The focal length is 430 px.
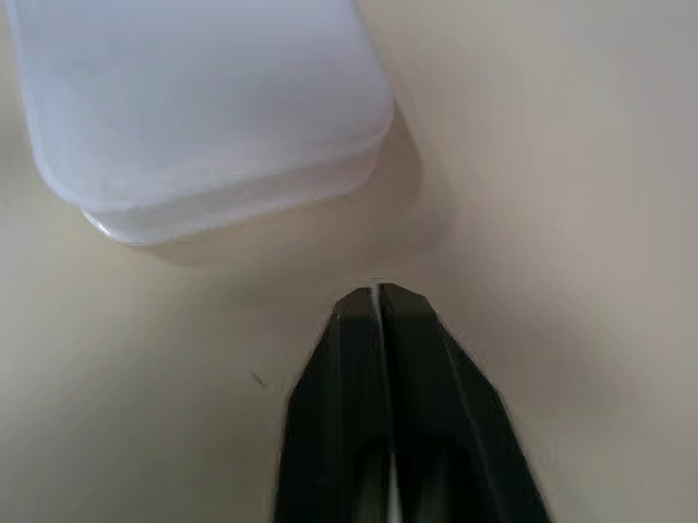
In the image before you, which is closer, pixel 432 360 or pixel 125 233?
pixel 432 360

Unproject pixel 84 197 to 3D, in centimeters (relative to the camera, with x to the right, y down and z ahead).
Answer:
(-5.0, -1.2, 8.3)

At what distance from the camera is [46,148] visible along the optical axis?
0.278 feet

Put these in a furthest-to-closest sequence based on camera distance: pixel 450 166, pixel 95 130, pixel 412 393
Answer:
pixel 450 166 → pixel 95 130 → pixel 412 393

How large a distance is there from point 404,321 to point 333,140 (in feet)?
0.141

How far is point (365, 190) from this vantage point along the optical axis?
0.388 feet

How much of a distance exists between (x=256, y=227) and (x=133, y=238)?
30mm

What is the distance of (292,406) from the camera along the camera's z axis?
0.212 ft

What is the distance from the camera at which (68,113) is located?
0.088m

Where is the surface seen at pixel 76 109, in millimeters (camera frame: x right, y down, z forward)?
(-55, -31, 88)

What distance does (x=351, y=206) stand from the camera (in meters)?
0.116

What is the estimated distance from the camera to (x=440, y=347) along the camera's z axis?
2.75 inches

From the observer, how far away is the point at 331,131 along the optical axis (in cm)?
9.3

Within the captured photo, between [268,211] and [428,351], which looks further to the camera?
[268,211]

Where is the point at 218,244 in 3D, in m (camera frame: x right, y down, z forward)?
(-0.031, -0.004, 0.108)

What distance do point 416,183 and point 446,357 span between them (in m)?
0.065

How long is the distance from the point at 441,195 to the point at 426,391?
0.071 m

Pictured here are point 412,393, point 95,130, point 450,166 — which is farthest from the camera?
point 450,166

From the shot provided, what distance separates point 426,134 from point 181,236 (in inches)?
2.92

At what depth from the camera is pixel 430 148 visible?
0.125 meters

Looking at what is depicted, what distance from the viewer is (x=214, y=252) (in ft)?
0.354

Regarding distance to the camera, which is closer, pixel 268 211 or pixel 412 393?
pixel 412 393
